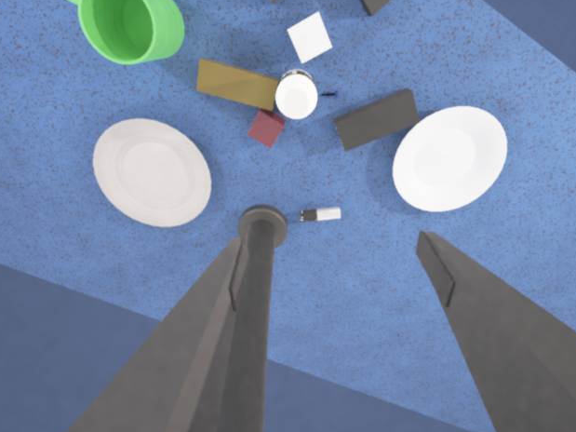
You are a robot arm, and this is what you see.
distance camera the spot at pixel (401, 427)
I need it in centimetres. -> Relative to the camera, the spot at pixel (401, 427) sits at a depth of 230.5 cm.
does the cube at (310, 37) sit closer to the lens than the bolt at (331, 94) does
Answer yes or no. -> Yes
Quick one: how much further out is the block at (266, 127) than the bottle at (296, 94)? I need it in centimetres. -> Taking the bottle at (296, 94) as the reference, the block at (266, 127) is farther away by 9.3 cm.
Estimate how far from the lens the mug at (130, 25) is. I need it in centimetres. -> The mug at (130, 25) is at a depth of 43.0 cm.
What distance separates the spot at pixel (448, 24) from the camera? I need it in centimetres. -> The spot at pixel (448, 24) has a depth from the camera of 42.2 cm.
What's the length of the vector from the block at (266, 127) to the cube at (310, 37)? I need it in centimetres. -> Measured point to point, the block at (266, 127) and the cube at (310, 37) are 12.7 cm apart.
